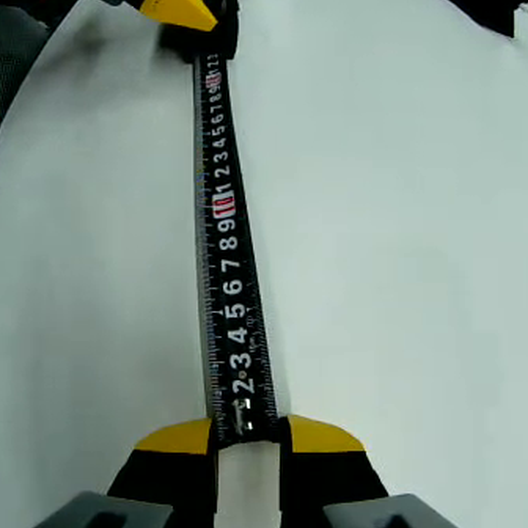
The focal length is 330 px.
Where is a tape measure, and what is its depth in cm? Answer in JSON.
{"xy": [241, 390], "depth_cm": 11.2}
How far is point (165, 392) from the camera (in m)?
0.130
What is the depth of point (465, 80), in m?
0.208
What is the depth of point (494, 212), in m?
0.160
